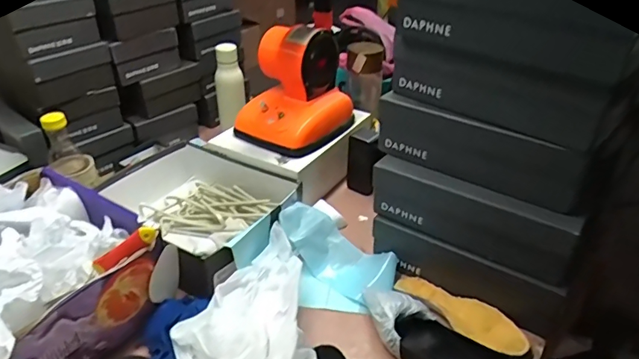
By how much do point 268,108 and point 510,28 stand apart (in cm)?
47.4

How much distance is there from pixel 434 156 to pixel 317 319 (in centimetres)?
30.3

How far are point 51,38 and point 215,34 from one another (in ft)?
1.194

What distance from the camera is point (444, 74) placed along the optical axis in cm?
64.2

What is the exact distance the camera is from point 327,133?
95.0 cm

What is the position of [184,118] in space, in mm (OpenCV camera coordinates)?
(-324, -147, 1143)

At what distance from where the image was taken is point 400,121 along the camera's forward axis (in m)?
0.719

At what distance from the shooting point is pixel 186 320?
2.081 ft

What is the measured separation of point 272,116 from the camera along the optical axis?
3.002 feet

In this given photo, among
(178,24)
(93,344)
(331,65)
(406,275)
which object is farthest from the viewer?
(178,24)

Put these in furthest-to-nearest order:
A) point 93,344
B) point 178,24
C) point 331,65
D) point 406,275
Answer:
1. point 178,24
2. point 331,65
3. point 406,275
4. point 93,344

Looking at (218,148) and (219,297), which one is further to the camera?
(218,148)

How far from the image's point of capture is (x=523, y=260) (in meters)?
0.668

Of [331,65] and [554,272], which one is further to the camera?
[331,65]

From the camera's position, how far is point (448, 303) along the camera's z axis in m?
0.728

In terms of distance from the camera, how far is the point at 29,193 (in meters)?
0.770

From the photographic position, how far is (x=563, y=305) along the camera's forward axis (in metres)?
0.649

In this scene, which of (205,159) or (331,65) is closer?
(331,65)

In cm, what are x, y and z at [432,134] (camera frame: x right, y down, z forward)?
(16.4, -6.5, 69.2)

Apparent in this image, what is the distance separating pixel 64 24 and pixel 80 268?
0.524m

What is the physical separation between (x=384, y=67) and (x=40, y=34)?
2.236 feet

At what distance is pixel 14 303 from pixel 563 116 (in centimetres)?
68.9

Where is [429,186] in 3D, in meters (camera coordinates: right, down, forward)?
(0.162, 0.010, 0.700)
